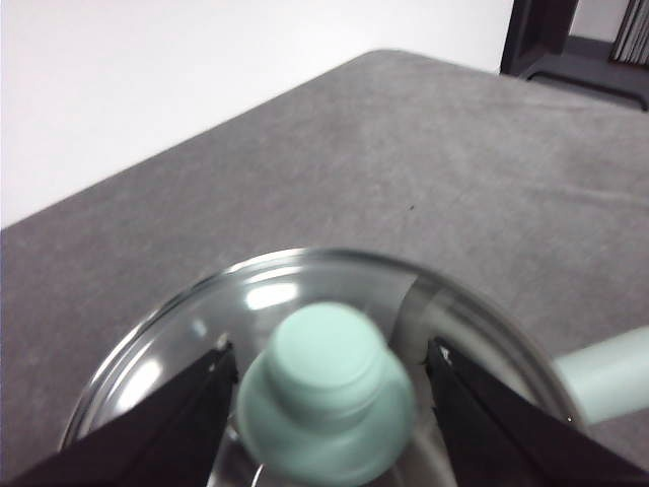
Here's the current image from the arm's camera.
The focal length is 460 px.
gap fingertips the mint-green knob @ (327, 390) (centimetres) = 1.5
